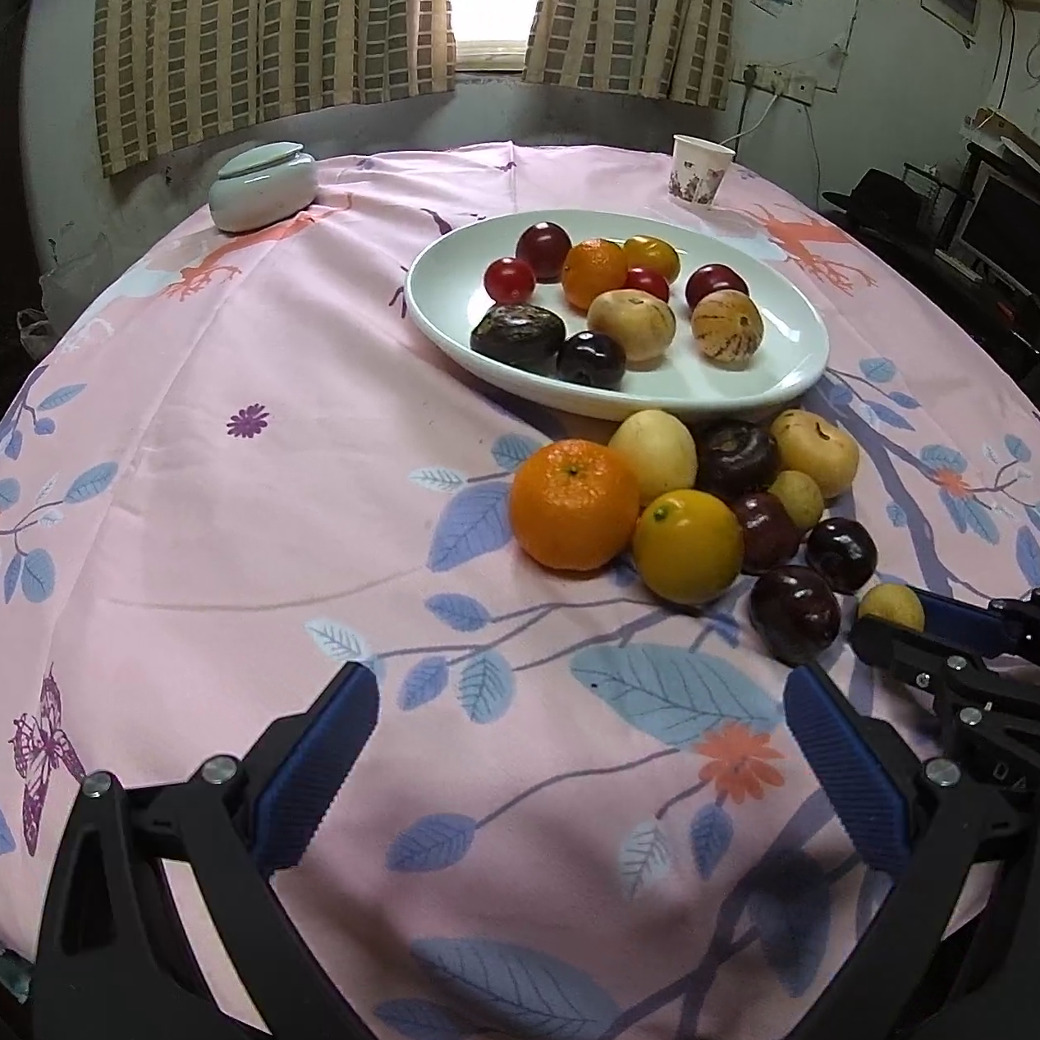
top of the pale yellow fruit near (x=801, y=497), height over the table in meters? ~0.019 m.
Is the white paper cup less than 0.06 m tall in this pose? Nope.
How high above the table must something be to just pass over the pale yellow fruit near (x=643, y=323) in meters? ~0.035 m.
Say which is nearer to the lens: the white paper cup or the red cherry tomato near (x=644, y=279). The red cherry tomato.
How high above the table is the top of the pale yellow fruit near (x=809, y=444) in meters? ~0.025 m.
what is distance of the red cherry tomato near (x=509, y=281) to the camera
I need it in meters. ~0.272 m.
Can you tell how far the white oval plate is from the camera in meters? ~0.276 m.
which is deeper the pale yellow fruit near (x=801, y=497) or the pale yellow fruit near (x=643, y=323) The pale yellow fruit near (x=643, y=323).
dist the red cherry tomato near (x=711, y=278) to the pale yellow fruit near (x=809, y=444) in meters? ~0.138 m.
